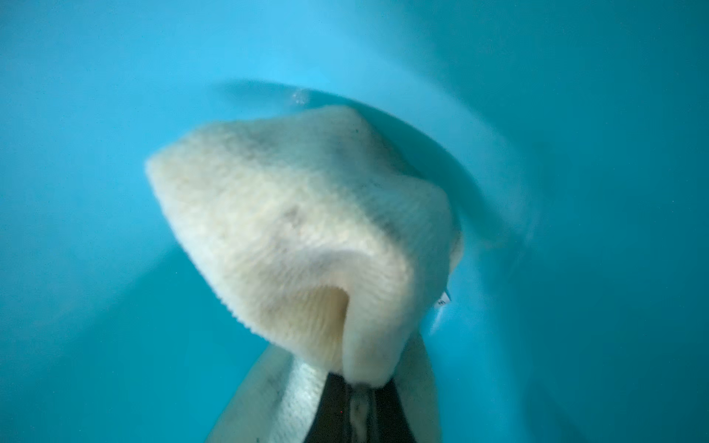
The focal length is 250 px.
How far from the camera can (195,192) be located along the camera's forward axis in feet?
0.216

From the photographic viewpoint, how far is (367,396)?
0.255 ft

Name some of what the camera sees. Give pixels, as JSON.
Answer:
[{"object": "cloth", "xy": [307, 229]}]

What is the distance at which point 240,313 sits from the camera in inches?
3.10

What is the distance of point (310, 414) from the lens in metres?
0.092

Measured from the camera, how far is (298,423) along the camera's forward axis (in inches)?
3.64

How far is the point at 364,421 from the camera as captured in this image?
72 millimetres

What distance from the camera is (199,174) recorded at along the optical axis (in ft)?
0.218

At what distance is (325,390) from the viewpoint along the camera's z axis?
3.04 inches
